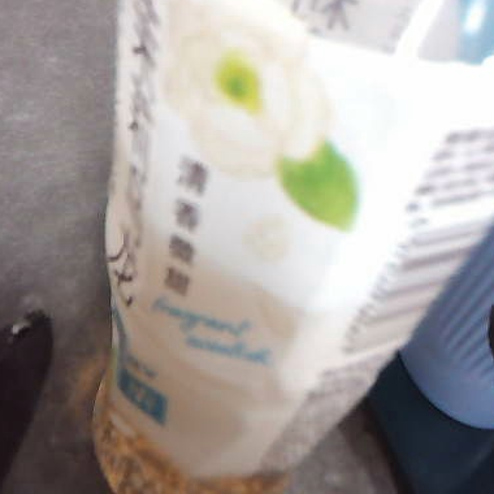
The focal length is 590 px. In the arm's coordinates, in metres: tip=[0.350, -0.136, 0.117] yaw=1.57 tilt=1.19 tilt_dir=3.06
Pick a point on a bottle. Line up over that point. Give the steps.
Bottle: pixel (276, 195)
Going straight down, the gripper lands at: (221, 489)
Offset right in the picture ≈ -0.011 m (as if seen from straight overhead; perspective puts the point's pixel right of the landing spot)
Offset up in the picture ≈ -0.021 m (as if seen from straight overhead; perspective puts the point's pixel above the landing spot)
Picture right, in the arm's axes = (cos(yaw), sin(yaw)) = (cos(1.57), sin(1.57)) = (0.001, 1.000)
Picture up, in the arm's axes = (-sin(yaw), cos(yaw)) = (-1.000, 0.001)
Move = offset right × picture right + offset up × picture up = -0.011 × (0.001, 1.000) + (-0.021) × (-1.000, 0.001) = (0.021, -0.011) m
Goal = tip + move = (0.350, -0.136) + (0.021, -0.011) = (0.371, -0.147) m
Length of the move = √(0.021² + (-0.011)²) = 0.024 m
Lined up before moving (within 0.02 m)? 0.024 ≥ 0.02, so no
